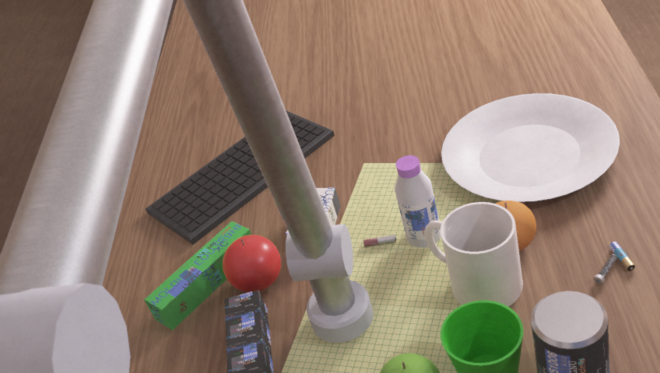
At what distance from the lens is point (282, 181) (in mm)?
814

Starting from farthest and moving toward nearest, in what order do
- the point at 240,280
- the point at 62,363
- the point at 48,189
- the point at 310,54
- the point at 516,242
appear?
1. the point at 310,54
2. the point at 240,280
3. the point at 516,242
4. the point at 48,189
5. the point at 62,363

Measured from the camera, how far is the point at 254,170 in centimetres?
127.3

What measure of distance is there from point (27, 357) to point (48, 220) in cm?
7.6

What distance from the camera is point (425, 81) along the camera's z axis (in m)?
1.382

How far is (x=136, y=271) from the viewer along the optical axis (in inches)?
46.48

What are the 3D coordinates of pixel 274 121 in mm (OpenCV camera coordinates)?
(-53, -62, 762)

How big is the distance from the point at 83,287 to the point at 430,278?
74.7cm

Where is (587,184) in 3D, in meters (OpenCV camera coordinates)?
(0.340, -0.003, 1.059)

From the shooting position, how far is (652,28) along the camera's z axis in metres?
2.431

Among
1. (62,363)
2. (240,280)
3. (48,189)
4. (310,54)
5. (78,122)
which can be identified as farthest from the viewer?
(310,54)

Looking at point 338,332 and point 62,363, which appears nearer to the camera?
point 62,363

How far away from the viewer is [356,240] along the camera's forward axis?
3.671 feet

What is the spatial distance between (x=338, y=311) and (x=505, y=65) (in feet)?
1.978

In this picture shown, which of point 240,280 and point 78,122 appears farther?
point 240,280

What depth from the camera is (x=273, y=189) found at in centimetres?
83.0

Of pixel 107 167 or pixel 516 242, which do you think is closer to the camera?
pixel 107 167

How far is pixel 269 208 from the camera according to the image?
121.9 centimetres

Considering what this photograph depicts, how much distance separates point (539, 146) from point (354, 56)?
1.513ft

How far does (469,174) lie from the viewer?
1150 mm

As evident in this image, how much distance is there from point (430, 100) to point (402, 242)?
0.333 m

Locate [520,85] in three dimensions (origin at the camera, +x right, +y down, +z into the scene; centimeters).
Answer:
(31.1, -16.6, 130.8)

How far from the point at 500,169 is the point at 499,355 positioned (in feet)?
1.088
